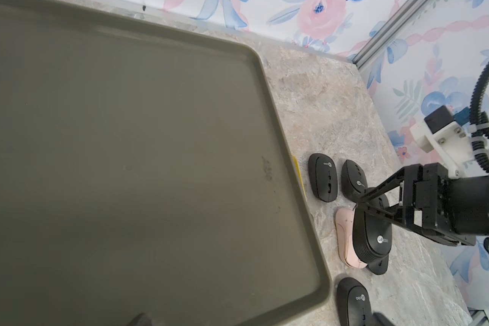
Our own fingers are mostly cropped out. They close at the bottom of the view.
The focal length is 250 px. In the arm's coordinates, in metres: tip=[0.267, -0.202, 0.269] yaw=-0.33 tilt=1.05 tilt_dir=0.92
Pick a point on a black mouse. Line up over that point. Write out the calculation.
Black mouse: pixel (354, 301)
Spot straight below the gripper: (217, 323)
Offset right in the image ≈ 0.294 m
Offset up in the image ≈ 0.032 m
Image right, in the arm's axes = (cos(yaw), sin(yaw)) = (cos(-0.33), sin(-0.33)) = (0.946, -0.324)
Image up, in the arm's axes = (-sin(yaw), cos(yaw)) = (0.324, 0.946)
Move = offset right × image right + offset up × image up = 0.294 × (0.946, -0.324) + 0.032 × (0.324, 0.946) = (0.288, -0.065) m
Target = tip + move = (0.267, -0.202) + (0.288, -0.065) = (0.555, -0.267) m
Length of the move = √(0.288² + (-0.065)²) = 0.295 m
Already lined up (within 0.02 m)? 0.295 ≥ 0.02, so no
